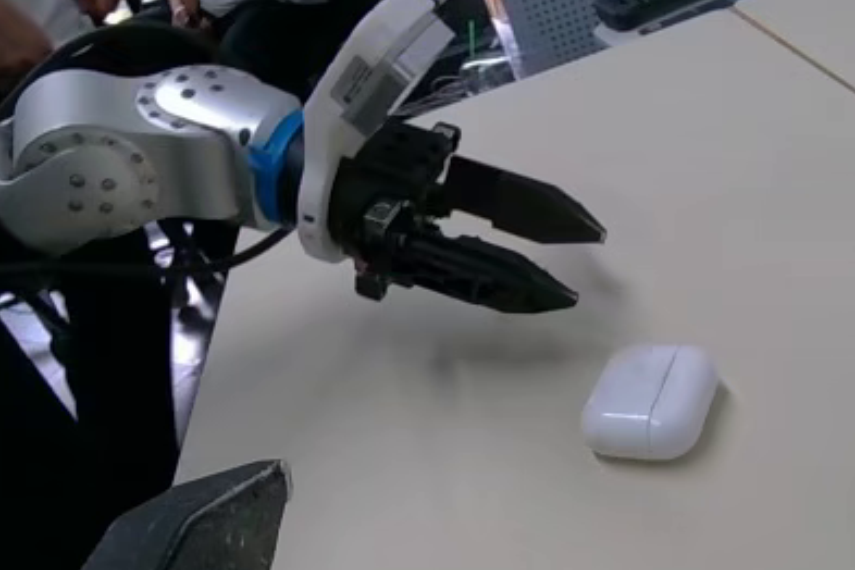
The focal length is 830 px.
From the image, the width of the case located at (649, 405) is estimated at 1.8 inches.
